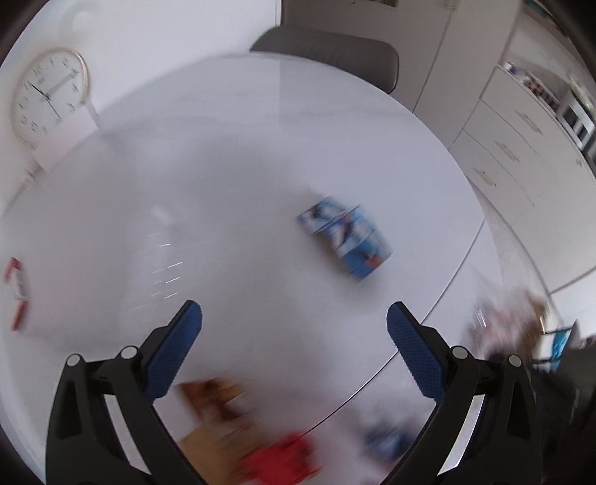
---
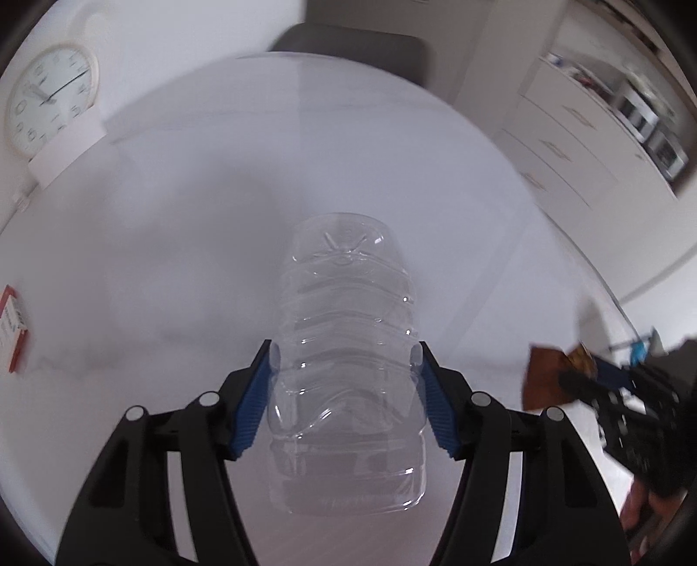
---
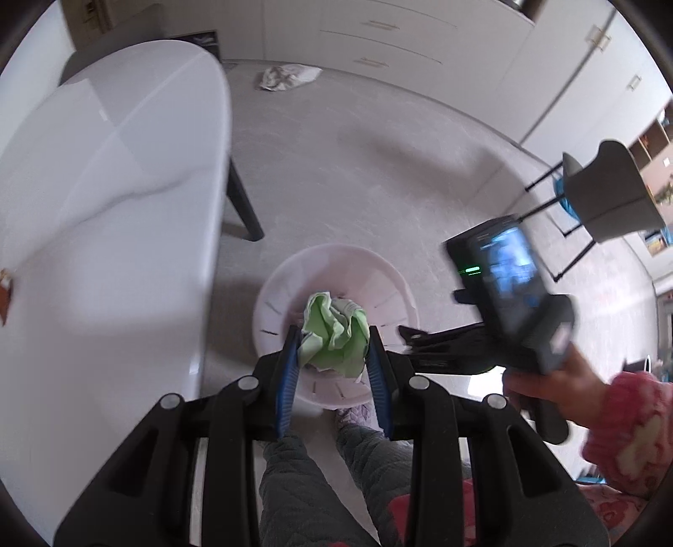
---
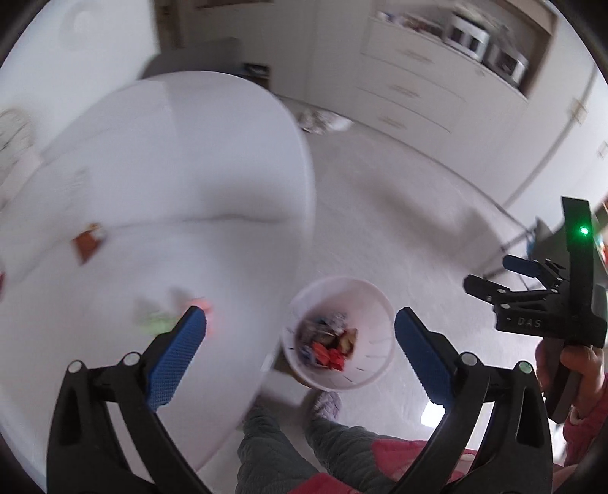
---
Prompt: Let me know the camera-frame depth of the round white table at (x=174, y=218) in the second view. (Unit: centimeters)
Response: It's about 25 centimeters away.

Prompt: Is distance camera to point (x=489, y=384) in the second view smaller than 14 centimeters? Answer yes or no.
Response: No

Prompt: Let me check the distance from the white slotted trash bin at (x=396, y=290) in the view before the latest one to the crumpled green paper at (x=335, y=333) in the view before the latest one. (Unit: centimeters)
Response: Somewhere around 35 centimeters.

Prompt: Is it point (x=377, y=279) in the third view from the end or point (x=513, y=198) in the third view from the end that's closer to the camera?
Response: Point (x=377, y=279) in the third view from the end.

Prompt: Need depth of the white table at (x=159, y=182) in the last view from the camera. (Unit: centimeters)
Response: I'd estimate 31 centimeters.

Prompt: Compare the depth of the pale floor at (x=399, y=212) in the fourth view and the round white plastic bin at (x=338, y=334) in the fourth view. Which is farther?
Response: Probably the pale floor.

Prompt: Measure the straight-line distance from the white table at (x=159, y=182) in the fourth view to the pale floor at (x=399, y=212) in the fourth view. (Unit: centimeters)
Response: Just about 128 centimeters.

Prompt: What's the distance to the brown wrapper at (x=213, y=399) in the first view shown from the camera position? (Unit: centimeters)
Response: About 17 centimeters.

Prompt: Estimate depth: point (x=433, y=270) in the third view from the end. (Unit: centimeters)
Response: Estimated at 26 centimeters.

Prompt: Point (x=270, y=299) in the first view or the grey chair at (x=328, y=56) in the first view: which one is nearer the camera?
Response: Point (x=270, y=299) in the first view is closest.

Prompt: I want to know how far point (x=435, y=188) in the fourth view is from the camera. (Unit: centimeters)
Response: Roughly 145 centimeters from the viewpoint.

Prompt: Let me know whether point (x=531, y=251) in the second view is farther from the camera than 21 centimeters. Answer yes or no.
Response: Yes

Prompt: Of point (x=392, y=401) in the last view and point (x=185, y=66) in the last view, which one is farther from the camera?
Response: It's point (x=392, y=401) in the last view.

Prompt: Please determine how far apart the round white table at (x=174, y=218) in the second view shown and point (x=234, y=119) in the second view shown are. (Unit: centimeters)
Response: Straight line: 20 centimeters.

